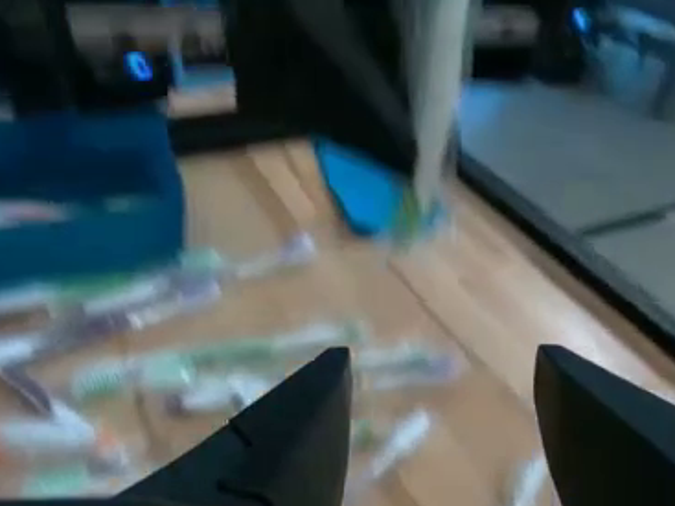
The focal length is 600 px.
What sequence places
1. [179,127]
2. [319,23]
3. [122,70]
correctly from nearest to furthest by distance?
[319,23]
[122,70]
[179,127]

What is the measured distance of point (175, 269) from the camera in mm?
469

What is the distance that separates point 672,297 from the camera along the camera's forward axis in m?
1.81

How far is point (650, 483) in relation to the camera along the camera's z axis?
0.211 feet

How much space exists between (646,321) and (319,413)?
422mm

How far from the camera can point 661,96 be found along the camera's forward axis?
3.03 meters

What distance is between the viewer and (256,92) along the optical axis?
0.667ft

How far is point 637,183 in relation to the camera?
2.43 meters

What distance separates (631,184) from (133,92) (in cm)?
256.4

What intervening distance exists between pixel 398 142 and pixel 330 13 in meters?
0.05

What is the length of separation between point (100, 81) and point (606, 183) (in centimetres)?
252.8

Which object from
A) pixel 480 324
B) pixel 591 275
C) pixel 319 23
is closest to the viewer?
pixel 319 23

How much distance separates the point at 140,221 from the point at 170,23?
26.7 centimetres

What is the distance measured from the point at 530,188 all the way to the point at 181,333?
2.15 meters

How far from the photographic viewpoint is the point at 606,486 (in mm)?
75

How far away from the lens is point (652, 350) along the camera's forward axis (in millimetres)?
416

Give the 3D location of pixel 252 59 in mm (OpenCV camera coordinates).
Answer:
(-26, -61, 196)

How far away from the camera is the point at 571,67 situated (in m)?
3.33

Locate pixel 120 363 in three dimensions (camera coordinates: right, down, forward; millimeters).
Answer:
(-138, 71, 397)

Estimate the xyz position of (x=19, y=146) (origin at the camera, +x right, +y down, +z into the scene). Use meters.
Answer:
(-0.278, -0.093, 0.560)

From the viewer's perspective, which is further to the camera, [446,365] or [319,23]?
[446,365]

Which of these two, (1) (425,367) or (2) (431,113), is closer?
(2) (431,113)

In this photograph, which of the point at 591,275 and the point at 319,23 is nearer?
the point at 319,23
